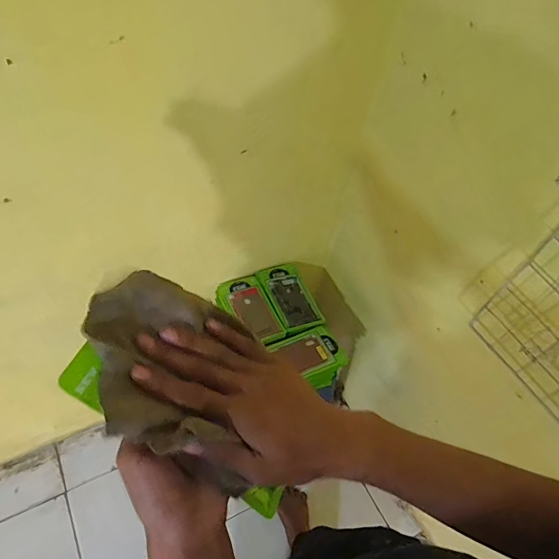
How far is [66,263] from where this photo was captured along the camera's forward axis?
0.806 metres

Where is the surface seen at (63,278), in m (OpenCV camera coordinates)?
(-0.439, 0.000, 0.824)

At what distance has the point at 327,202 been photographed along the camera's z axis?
3.736 feet

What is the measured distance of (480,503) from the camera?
1.154 ft

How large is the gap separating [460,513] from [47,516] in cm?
125.8

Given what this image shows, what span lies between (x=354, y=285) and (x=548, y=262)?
57.9 cm

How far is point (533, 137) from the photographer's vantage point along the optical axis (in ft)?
2.128

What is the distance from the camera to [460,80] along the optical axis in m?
0.733

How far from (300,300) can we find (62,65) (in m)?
0.731

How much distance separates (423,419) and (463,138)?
27.53 inches

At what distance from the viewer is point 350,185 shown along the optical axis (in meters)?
1.059

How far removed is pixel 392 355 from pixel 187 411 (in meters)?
0.934

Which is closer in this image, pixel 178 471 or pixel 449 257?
pixel 178 471

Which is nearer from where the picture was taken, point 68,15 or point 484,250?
point 68,15

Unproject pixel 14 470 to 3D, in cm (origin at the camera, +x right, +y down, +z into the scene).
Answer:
(-85.6, 61.9, 125.7)

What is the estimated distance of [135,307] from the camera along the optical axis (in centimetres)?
33.0

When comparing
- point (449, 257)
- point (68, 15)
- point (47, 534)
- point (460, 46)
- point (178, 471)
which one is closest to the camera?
point (178, 471)

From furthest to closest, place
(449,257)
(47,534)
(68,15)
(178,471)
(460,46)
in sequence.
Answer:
(47,534), (449,257), (460,46), (68,15), (178,471)

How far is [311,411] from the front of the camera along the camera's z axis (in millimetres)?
322

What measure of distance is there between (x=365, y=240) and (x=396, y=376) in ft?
1.271

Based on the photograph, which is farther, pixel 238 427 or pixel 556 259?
pixel 556 259

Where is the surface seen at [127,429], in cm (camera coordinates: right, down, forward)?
(-10.2, 10.1, 26.8)

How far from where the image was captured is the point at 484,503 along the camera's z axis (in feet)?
1.152
